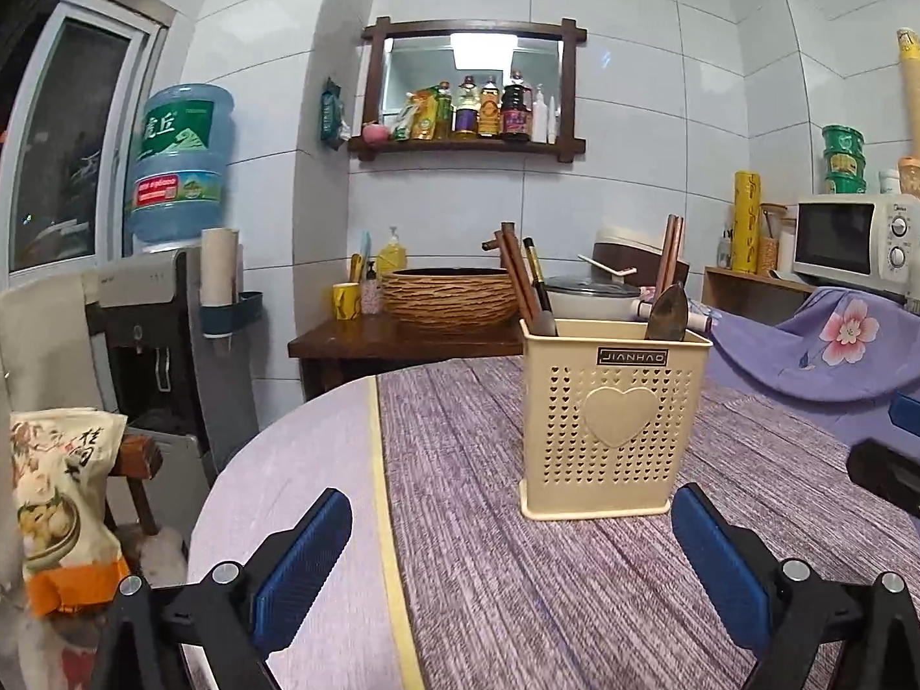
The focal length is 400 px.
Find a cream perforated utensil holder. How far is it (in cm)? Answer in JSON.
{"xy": [613, 427], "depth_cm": 28.8}
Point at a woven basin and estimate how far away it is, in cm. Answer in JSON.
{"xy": [451, 298], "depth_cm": 88.5}
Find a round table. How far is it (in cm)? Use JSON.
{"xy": [578, 618], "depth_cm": 21.5}
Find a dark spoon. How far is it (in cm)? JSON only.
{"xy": [665, 314], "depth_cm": 31.2}
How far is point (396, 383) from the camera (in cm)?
57.1
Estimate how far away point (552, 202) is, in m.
1.235
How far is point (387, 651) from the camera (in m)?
0.182
